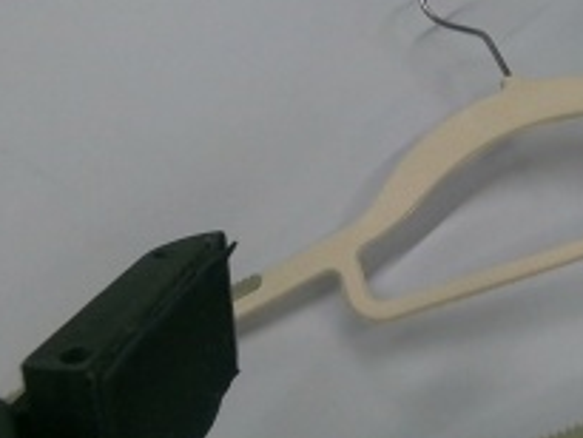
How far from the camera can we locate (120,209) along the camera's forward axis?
0.231m

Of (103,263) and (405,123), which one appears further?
(405,123)

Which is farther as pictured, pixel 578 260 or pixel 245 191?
pixel 245 191

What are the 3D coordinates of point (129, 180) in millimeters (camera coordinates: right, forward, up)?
(-57, 239, 14)

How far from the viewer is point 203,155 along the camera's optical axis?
24.3 centimetres

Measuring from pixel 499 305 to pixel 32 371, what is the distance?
152mm

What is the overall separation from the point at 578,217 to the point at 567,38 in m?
0.102

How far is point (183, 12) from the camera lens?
0.972ft

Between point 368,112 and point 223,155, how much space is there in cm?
5.9

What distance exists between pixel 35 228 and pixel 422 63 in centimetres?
16.1

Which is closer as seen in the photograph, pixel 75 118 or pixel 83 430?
pixel 83 430

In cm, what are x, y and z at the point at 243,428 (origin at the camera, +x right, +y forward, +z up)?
(-1.3, 17.8, -5.9)

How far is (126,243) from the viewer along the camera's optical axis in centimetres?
22.2

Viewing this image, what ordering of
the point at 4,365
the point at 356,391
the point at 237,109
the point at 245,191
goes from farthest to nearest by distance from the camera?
1. the point at 237,109
2. the point at 245,191
3. the point at 4,365
4. the point at 356,391

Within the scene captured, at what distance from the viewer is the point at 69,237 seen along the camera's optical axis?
8.90 inches

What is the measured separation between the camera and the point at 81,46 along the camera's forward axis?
287 millimetres

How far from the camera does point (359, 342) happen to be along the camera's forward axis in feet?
0.620

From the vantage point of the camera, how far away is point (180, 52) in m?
0.279

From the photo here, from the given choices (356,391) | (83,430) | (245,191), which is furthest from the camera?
(245,191)

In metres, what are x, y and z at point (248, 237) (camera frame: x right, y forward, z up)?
(-0.013, 0.217, -0.006)

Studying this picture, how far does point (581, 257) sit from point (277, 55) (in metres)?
0.153

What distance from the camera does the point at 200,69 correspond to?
0.272 metres

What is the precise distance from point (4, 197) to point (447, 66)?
0.177m
